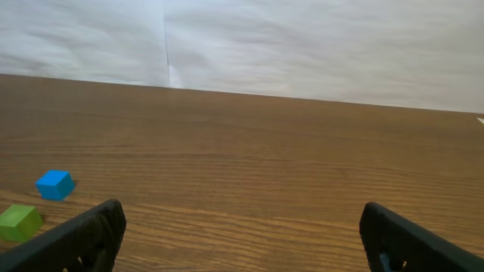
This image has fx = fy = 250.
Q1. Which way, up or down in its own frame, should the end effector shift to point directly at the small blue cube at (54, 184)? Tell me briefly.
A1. Go down.

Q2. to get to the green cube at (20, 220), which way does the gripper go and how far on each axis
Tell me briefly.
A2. 9.1 inches left, 4.8 inches down and 4.2 inches forward, gripper frame.

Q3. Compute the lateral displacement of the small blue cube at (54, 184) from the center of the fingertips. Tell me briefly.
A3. About 9.2 inches left, I think.

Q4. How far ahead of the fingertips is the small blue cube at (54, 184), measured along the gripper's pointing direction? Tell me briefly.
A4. About 6.4 inches, forward only.

